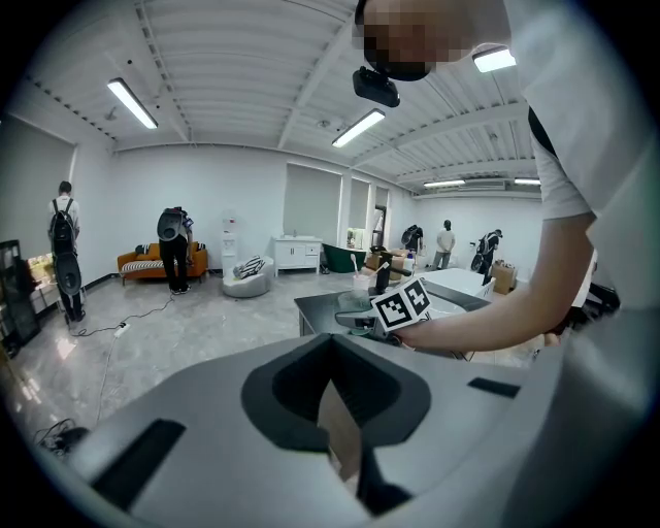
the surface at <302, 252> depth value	316cm.
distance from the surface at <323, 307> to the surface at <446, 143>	363cm.
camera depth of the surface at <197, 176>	227cm.
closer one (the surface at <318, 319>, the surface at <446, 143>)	The surface at <318, 319>.
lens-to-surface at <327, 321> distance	43cm.
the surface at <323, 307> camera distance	51cm.
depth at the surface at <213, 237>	271cm.
